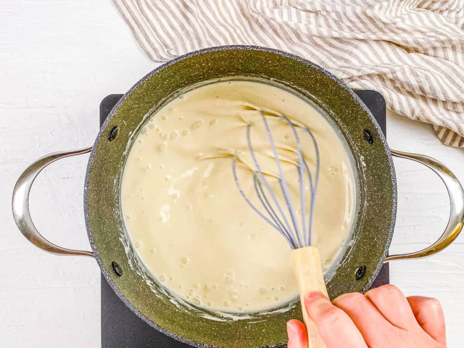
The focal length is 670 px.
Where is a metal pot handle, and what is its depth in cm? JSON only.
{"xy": [23, 205], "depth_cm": 56.9}
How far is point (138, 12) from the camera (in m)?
0.691
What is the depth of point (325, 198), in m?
0.659
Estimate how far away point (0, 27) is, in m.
0.696
